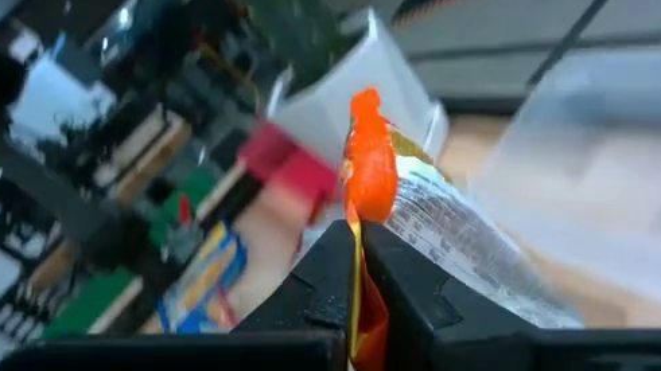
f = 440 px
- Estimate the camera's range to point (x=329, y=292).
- approx. 7cm
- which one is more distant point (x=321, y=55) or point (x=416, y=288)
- point (x=321, y=55)
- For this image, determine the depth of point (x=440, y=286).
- approx. 7cm
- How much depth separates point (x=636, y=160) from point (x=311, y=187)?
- approx. 24cm
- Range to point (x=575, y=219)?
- approx. 30cm
